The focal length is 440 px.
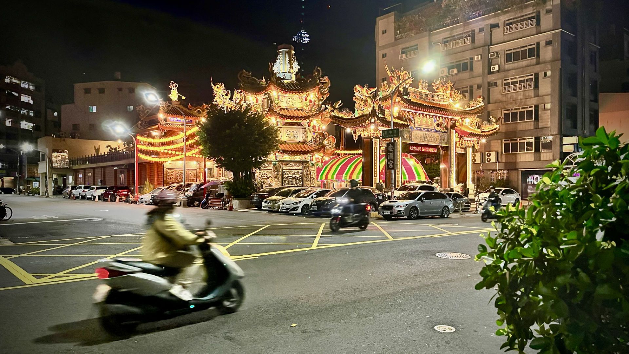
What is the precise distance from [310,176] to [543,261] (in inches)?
1357

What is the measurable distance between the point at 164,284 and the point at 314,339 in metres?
1.96

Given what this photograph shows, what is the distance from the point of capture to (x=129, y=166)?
159ft

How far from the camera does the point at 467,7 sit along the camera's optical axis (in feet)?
158

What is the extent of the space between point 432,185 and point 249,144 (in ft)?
44.6

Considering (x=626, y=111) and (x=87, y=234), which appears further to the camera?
(x=626, y=111)

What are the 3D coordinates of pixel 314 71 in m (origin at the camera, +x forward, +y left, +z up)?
(37.03, -0.01, 8.95)

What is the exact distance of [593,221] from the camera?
7.00 ft

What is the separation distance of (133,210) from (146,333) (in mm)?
23105

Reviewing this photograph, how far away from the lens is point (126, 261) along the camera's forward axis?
5.29m

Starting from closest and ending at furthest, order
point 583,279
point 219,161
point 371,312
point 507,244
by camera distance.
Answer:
point 583,279 < point 507,244 < point 371,312 < point 219,161

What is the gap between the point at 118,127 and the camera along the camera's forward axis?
4631 cm

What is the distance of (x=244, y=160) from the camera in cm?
3008

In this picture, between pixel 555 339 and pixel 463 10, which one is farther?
pixel 463 10

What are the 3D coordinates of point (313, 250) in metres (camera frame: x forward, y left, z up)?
(10.77, 0.02, -1.81)

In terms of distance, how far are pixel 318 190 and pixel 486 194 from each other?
13144 mm

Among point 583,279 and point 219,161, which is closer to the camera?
point 583,279

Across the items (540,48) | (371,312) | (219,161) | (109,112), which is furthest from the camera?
(109,112)

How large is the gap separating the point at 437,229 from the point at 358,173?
21322 millimetres

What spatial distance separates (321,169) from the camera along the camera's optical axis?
127 ft

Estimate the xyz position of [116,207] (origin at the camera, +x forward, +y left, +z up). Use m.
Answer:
(28.59, 13.00, -2.03)

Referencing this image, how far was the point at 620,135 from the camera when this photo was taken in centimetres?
228

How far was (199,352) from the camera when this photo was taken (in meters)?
4.43
